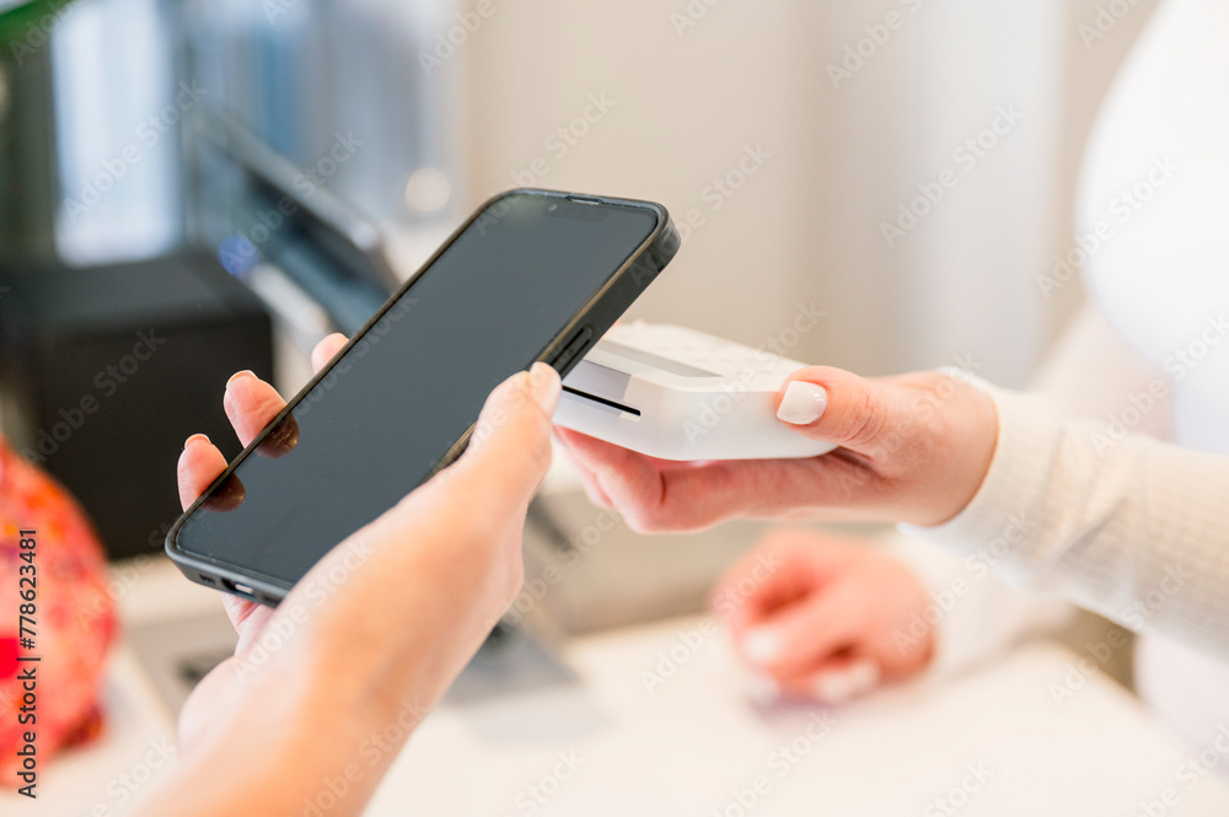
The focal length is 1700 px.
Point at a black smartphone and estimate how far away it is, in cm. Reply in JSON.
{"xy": [420, 381], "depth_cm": 41.8}
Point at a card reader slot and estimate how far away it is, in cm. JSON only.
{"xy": [602, 401], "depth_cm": 43.8}
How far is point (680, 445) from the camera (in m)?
0.42
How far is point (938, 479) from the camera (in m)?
0.47
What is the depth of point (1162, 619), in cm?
47.6
